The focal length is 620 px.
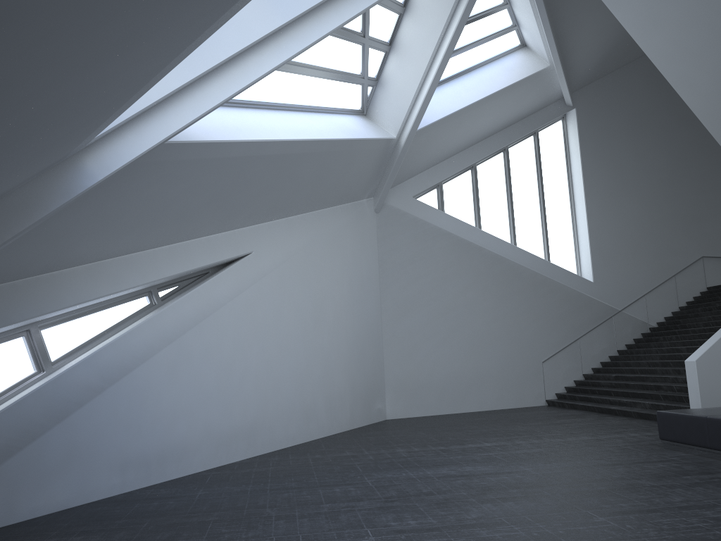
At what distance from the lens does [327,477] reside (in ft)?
27.8

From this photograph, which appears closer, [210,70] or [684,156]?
[210,70]

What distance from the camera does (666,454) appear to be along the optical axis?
904 centimetres

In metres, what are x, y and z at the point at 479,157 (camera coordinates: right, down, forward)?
(3.62, -3.43, 18.95)

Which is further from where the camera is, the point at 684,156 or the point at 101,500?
the point at 684,156

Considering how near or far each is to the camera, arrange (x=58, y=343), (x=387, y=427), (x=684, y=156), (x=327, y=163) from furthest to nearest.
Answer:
(x=684, y=156)
(x=387, y=427)
(x=327, y=163)
(x=58, y=343)

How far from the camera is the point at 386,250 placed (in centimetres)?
1718

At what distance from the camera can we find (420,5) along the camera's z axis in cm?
1334

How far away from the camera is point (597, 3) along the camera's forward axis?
676 inches

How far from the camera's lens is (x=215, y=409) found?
9972mm

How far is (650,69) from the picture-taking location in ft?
74.2

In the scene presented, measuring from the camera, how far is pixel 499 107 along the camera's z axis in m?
18.1

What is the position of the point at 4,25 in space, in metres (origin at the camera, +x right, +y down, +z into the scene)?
(-0.97, -0.67, 1.70)

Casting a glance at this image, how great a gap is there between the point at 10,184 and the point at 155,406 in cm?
413

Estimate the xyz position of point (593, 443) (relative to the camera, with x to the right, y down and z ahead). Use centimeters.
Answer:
(391, 290, 1048)

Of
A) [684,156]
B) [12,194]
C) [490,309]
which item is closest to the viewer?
[12,194]

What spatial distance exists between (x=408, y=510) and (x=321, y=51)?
880 centimetres

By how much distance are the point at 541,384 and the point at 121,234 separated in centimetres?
1376

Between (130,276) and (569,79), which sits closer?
(130,276)

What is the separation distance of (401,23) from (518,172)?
800cm

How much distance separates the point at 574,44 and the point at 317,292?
11081 millimetres

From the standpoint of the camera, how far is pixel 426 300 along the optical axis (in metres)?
17.4

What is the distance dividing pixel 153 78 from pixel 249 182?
5806 mm
